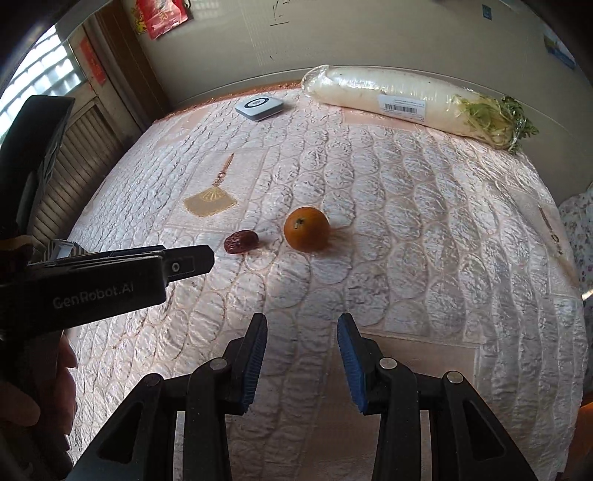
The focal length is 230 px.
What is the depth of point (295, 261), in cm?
17.1
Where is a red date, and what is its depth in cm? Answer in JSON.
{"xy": [239, 242], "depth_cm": 17.3}
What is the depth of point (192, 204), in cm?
23.2
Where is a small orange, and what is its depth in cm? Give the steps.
Pixel: (305, 226)
Edges: (283, 229), (330, 229)
Size in the image = 330 - 283 = 47 px
Actual size: about 3.2 cm
Depth = focal length * actual size / size in the image = 230 * 3.2 / 47 = 15.7 cm
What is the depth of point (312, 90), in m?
0.265
